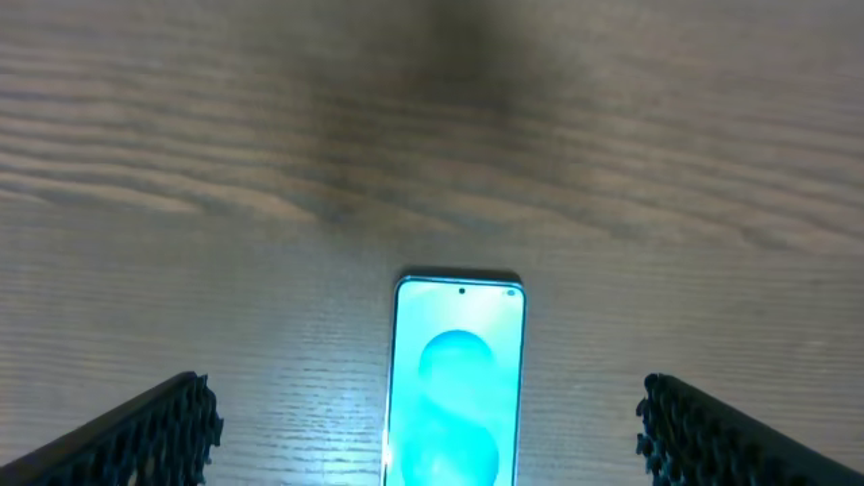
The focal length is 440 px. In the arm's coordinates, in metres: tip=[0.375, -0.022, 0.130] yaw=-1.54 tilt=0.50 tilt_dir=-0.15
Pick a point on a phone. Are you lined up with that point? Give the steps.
Phone: pixel (451, 419)
Where the gripper would land: (408, 319)
Error right in the image: about 0.022 m
Error up in the image: about -0.052 m
Image right, in the arm's axes = (cos(yaw), sin(yaw)) = (cos(-1.54), sin(-1.54)) = (0.031, -1.000)
Image up, in the arm's axes = (-sin(yaw), cos(yaw)) = (1.000, 0.031)
Move = error right * image right + error up * image up = 0.022 * (0.031, -1.000) + (-0.052) * (1.000, 0.031) = (-0.051, -0.024) m
Goal = tip + move = (0.375, -0.022) + (-0.051, -0.024) = (0.324, -0.046) m
Distance to move = sqrt((-0.051)^2 + (-0.024)^2) = 0.056 m
Lined up (within 0.02 m)? 0.056 >= 0.02, so no
